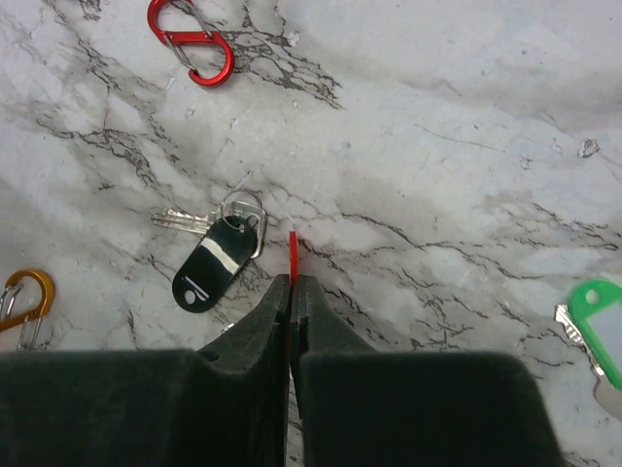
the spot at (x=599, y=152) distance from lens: 152 millimeters
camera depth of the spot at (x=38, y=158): 182 millimeters
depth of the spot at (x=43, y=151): 181 millimeters
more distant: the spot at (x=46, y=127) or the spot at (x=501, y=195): The spot at (x=46, y=127)
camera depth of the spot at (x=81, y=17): 179 millimeters
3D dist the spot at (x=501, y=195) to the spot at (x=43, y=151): 210 millimeters
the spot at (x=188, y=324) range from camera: 173 millimeters
